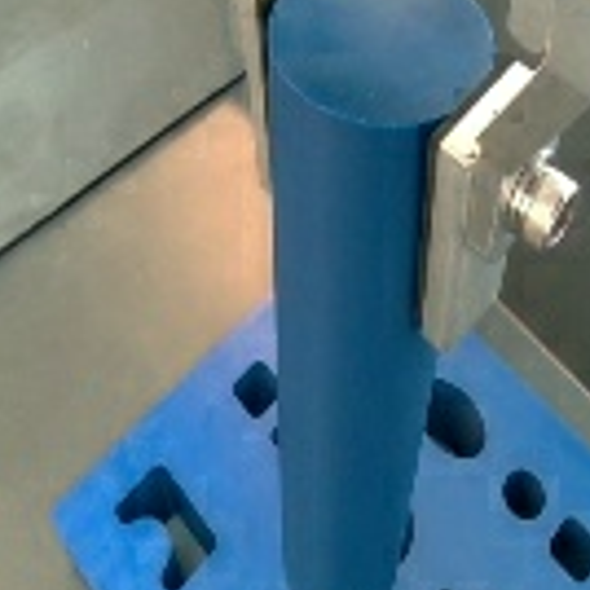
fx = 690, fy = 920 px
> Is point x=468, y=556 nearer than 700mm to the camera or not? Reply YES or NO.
YES
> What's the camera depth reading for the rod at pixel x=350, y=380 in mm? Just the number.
144
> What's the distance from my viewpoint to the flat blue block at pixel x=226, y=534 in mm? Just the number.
347
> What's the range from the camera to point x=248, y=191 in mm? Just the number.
527
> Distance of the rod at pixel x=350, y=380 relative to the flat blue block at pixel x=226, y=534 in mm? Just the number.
223
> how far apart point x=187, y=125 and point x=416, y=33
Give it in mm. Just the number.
457
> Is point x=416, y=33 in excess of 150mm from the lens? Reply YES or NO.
NO
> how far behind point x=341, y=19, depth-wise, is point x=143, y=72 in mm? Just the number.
423
